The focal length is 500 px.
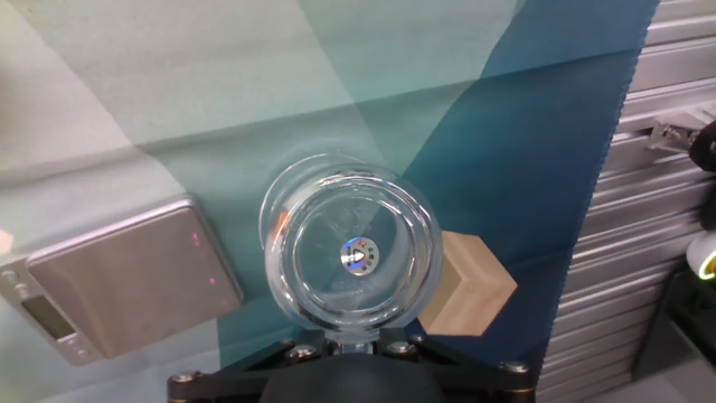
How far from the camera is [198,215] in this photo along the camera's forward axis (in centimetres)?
32.0

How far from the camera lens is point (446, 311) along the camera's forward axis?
1.284 ft

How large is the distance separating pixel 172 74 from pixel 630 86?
342 mm

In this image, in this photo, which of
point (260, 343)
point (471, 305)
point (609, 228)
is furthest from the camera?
point (609, 228)

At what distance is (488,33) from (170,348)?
330 mm

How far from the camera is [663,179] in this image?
1.634 feet

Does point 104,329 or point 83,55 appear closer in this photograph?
point 83,55

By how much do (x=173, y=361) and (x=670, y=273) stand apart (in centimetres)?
57.3

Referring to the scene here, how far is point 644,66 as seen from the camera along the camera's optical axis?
1.303ft

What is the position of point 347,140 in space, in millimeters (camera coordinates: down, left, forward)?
(-38, 9, 340)

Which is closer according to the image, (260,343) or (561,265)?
(260,343)

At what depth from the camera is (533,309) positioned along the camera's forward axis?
553mm

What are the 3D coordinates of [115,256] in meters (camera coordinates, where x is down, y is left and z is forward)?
(0.037, 0.152, 0.314)

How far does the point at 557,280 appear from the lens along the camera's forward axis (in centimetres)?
53.6

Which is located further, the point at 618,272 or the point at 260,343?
the point at 618,272

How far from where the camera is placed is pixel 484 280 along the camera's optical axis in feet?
1.27

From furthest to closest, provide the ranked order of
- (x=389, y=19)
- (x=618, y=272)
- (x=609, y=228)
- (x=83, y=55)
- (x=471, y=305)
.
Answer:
(x=618, y=272), (x=609, y=228), (x=471, y=305), (x=389, y=19), (x=83, y=55)

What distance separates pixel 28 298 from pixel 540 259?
1.405ft

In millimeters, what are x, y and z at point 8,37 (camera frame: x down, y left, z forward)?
(-75, 167, 238)

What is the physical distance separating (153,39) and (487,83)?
21.4 centimetres

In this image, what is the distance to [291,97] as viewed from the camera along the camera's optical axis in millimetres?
308

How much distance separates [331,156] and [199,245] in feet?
0.34

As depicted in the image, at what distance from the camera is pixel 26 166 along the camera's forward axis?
276 mm
